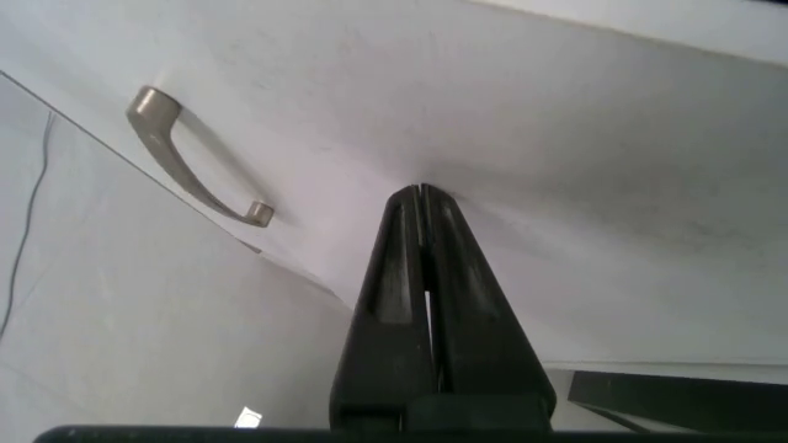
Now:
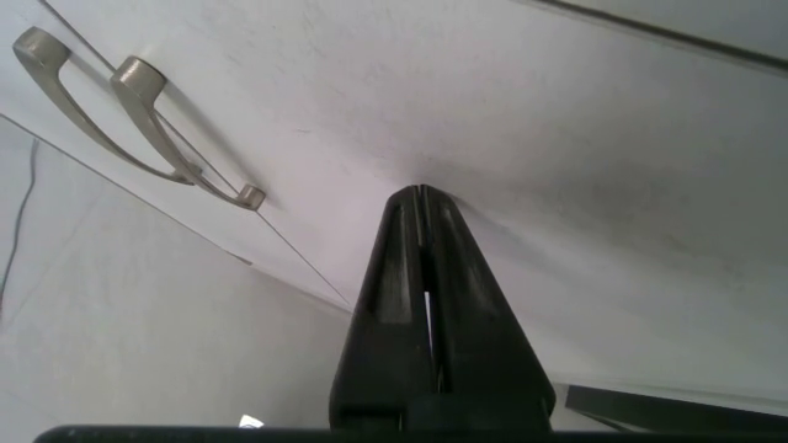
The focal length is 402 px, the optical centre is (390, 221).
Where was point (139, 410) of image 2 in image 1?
[146, 394]
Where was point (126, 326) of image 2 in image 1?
[134, 312]
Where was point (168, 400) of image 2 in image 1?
[174, 386]
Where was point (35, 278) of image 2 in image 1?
[45, 262]
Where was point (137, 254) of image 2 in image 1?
[146, 240]
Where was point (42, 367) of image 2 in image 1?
[51, 349]
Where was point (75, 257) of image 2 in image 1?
[85, 242]
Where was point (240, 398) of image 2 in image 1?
[246, 385]
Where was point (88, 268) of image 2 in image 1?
[97, 254]
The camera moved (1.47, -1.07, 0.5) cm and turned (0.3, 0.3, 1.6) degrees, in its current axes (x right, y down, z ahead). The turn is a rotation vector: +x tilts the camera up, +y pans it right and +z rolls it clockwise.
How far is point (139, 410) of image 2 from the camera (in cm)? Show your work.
Same point in image 1: (146, 394)
Lens distortion: small
Corrected for the turn = (146, 394) rotated by (-0.3, -0.3, -1.6) degrees = (148, 404)
Parallax in x = 148 − 139 = 9 px, too small to triangulate
Depth ≈ 91.1 cm
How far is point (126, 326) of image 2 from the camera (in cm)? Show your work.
Same point in image 1: (134, 312)
Lens distortion: small
Corrected for the turn = (134, 312) rotated by (-0.3, -0.3, -1.6) degrees = (133, 322)
Parallax in x = 133 − 126 = 7 px, too small to triangulate
Depth ≈ 96.4 cm
